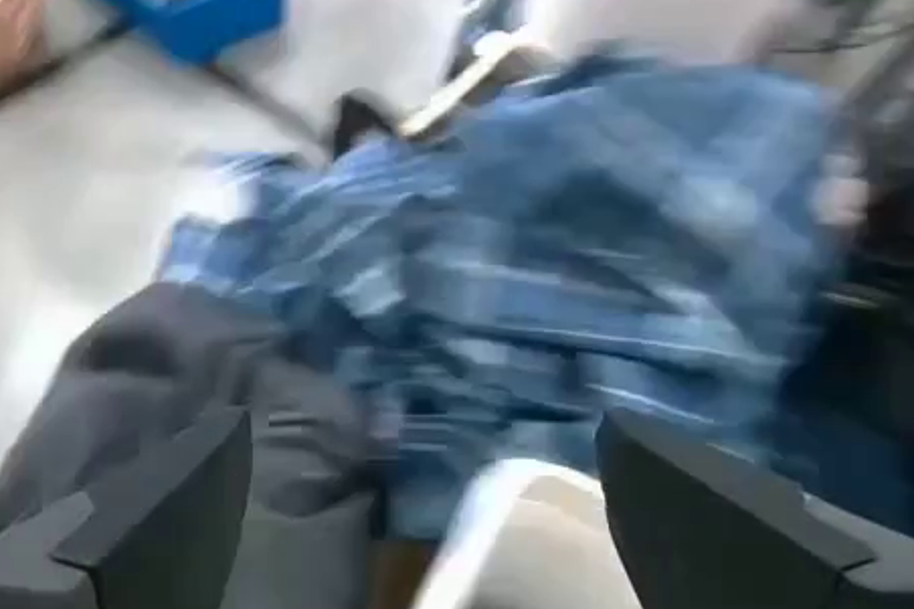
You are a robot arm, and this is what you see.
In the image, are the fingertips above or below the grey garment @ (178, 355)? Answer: Below.
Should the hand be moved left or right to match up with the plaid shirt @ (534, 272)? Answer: Right.
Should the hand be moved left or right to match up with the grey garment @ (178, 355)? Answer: Left.
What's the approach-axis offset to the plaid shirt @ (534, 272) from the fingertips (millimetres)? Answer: 217 millimetres.
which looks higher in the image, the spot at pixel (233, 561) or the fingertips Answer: The fingertips.
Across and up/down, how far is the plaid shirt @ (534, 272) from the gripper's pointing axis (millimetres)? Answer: Right: 70 millimetres / down: 29 millimetres.
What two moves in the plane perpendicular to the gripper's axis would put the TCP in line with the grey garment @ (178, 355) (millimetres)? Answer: Left: 119 millimetres / down: 86 millimetres.
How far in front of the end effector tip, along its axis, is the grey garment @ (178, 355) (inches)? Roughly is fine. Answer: 10 inches.
